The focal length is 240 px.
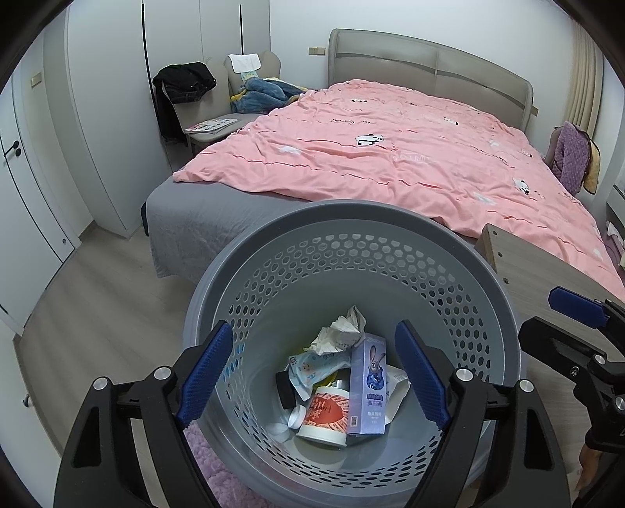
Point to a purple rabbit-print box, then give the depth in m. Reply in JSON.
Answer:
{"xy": [367, 390], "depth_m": 0.288}

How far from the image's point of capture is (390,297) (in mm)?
294

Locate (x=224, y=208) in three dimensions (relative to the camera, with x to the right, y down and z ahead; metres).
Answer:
(-0.207, -0.136, 0.518)

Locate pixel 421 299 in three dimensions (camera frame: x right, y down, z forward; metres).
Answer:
(0.129, 0.038, 0.267)

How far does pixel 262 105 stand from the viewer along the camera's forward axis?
1150mm

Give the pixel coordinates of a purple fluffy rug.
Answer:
[218,468]

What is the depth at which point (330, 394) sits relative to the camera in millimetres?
299

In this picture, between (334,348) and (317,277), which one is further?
(334,348)

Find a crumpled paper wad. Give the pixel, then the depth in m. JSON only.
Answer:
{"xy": [346, 324], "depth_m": 0.302}

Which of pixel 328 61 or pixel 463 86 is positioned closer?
pixel 463 86

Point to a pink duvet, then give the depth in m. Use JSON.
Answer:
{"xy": [390, 156], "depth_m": 0.595}

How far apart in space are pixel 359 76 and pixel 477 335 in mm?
2225

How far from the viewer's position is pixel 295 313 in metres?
0.301

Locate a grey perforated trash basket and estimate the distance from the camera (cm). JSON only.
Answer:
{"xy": [352, 218], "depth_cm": 24.0}

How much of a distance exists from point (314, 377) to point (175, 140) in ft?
5.098

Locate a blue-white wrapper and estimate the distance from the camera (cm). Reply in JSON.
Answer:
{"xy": [312, 367], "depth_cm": 33.2}

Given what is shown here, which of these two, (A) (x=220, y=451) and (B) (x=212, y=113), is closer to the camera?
(A) (x=220, y=451)

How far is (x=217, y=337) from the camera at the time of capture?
0.316 ft

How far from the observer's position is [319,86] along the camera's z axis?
6.205ft

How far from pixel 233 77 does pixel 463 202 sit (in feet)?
5.690

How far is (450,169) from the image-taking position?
554 mm

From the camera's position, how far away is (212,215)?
0.519 meters

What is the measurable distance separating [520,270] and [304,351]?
1.074 feet
